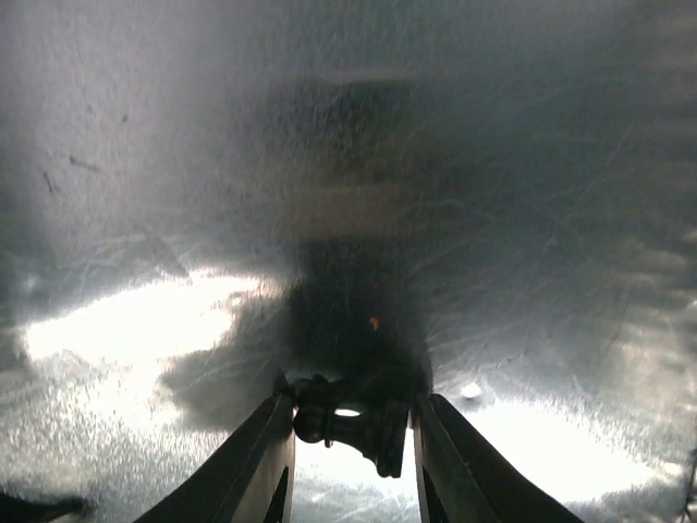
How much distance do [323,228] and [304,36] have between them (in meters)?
0.035

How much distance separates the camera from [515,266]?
0.089m

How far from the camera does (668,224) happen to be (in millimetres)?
88

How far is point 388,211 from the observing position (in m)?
0.085

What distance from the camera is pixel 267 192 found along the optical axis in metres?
0.083

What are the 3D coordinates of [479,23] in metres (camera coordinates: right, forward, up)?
(0.023, 0.076, 0.044)

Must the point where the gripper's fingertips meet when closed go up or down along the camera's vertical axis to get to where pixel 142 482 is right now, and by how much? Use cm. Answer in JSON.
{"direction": "down", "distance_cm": 1.7}

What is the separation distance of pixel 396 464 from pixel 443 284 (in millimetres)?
42

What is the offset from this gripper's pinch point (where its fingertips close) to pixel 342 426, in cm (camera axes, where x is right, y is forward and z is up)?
(-0.3, 0.0, -0.1)

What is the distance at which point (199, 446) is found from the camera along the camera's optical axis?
0.099 metres

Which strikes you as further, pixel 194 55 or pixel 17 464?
pixel 17 464

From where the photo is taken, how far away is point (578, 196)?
86 millimetres

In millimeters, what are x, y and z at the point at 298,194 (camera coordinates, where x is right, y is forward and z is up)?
(-11, 84, 14)

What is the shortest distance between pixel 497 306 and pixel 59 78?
9.6 centimetres

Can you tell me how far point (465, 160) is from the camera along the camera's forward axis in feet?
0.272

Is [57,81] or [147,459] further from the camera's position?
[147,459]

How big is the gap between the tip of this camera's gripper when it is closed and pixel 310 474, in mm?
19

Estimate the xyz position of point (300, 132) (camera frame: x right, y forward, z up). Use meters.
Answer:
(-0.010, 0.080, 0.025)

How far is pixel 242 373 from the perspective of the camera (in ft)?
0.309

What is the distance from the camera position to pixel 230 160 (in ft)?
0.267

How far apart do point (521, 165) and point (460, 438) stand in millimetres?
52

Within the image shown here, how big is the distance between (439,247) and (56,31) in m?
0.081

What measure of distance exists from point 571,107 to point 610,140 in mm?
11

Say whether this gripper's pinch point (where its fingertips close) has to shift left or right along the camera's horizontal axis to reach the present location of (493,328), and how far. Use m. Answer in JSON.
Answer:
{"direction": "right", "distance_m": 0.030}
